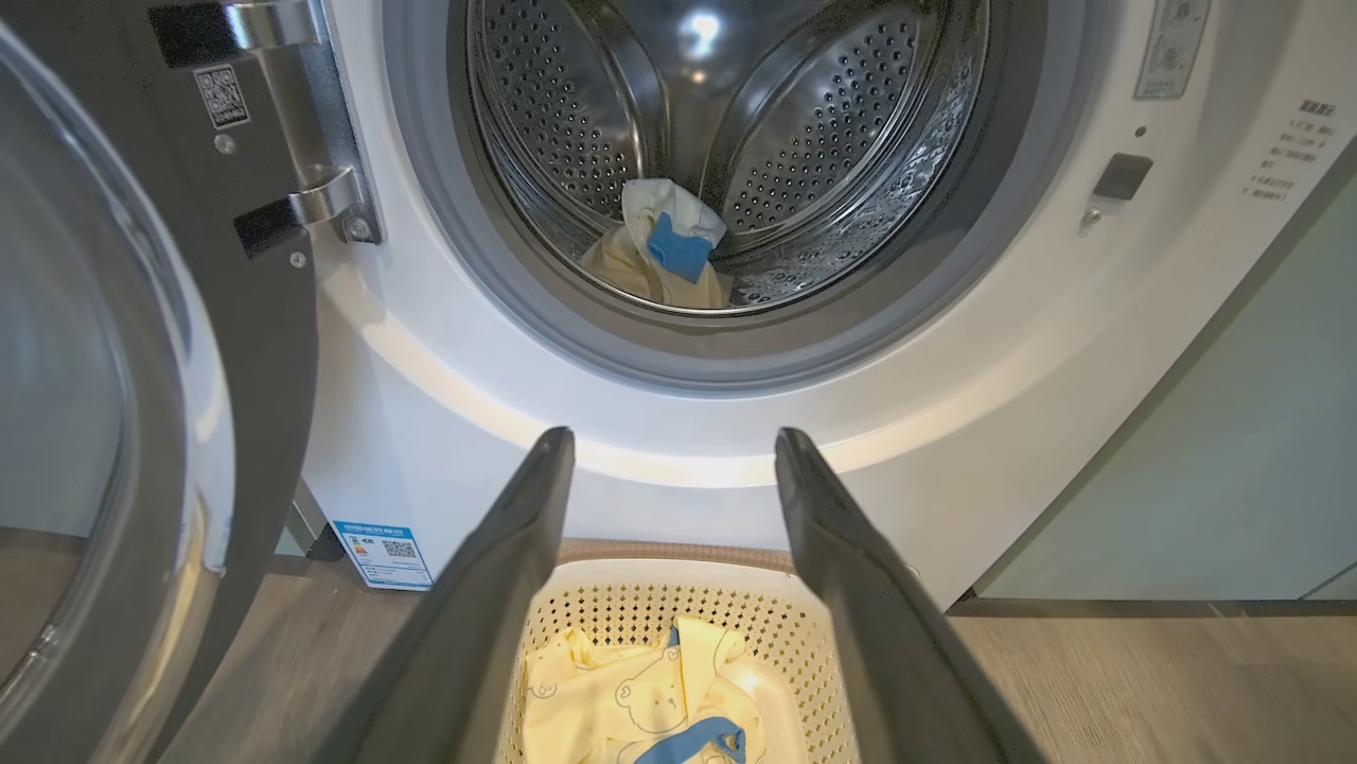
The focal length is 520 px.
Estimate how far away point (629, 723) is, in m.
0.430
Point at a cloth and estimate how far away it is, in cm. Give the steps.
Position in the image: (629, 704)
Endpoints: (527, 690), (741, 690)
Size in pixels = 741 − 527 = 214 px
Real size ≈ 19.1 cm
Depth = focal length × real size ÷ size in pixels = 520 × 19.1 ÷ 214 = 46.4 cm
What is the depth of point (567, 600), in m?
0.453
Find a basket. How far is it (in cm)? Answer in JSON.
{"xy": [619, 597], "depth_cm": 46.4}
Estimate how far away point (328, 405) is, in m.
0.344
